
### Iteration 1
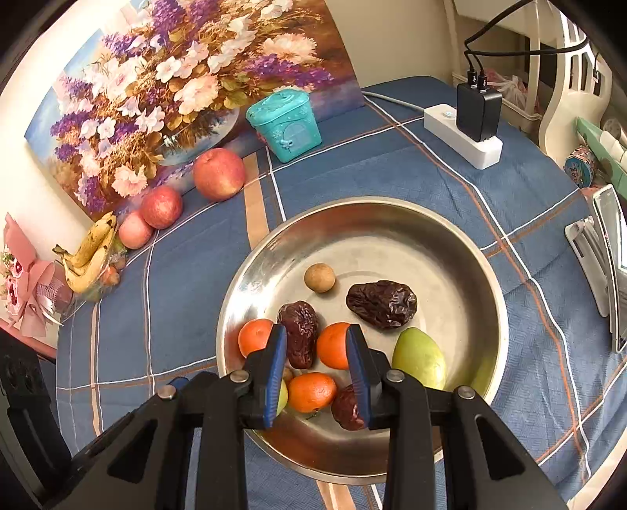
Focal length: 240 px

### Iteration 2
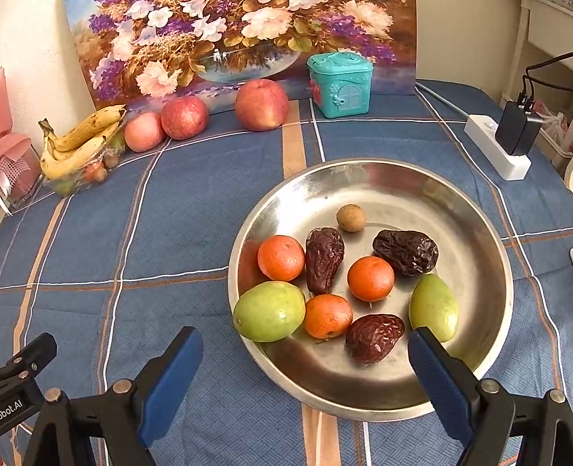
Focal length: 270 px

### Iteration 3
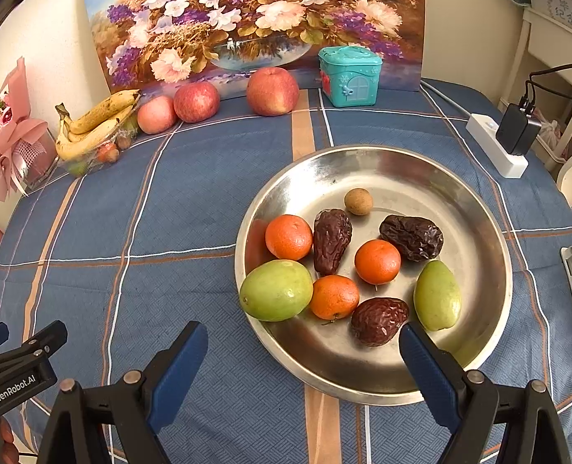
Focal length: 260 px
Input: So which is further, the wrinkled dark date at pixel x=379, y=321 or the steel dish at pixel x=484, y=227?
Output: the steel dish
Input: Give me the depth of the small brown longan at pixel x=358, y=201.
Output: 224 millimeters
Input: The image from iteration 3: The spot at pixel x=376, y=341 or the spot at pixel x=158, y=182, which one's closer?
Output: the spot at pixel x=376, y=341
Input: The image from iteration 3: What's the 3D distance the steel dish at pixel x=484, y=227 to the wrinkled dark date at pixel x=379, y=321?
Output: 142 millimeters
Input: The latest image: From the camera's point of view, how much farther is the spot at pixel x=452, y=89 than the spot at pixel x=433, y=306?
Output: 232 millimeters
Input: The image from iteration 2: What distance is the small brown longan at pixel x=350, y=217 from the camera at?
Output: 240 millimeters
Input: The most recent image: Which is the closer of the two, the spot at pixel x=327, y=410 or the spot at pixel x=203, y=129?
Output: the spot at pixel x=327, y=410
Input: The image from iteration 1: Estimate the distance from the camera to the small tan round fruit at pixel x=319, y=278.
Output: 206 millimeters
